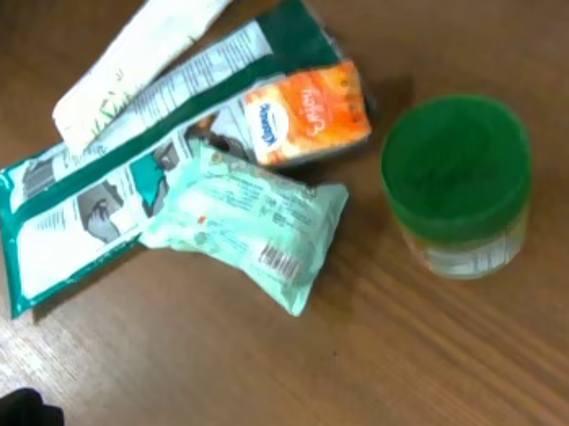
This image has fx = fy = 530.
Which border of the image, right or left, is nearer to the ribbed green plastic lid?
=> right
To put a marker next to the ribbed green plastic lid on the side farthest from the green packet at (77, 204), should it go on the left or right of the ribbed green plastic lid in the photo?
=> right
